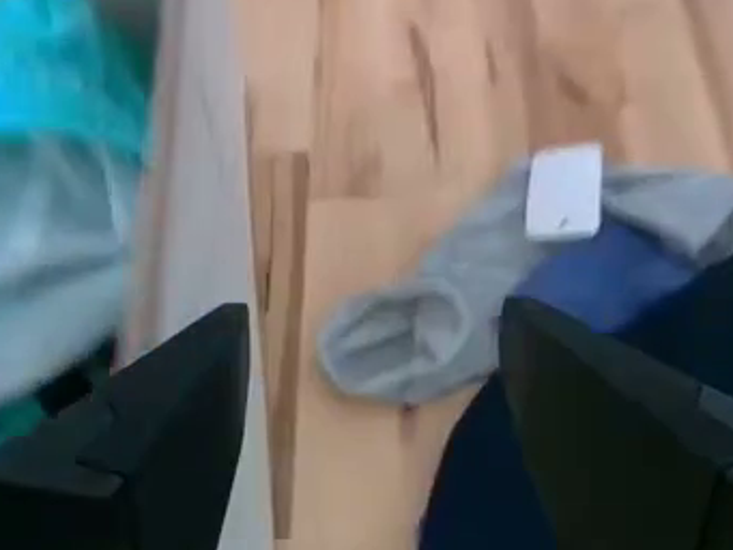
**Where does the white tag sit, left or right, with respect to the gripper?**
right

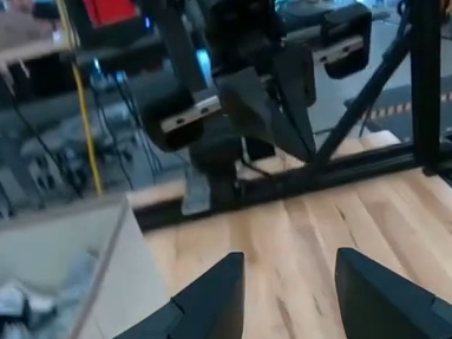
**Where does the box at <123, 279> sit, left or right, with respect to the gripper?**
left

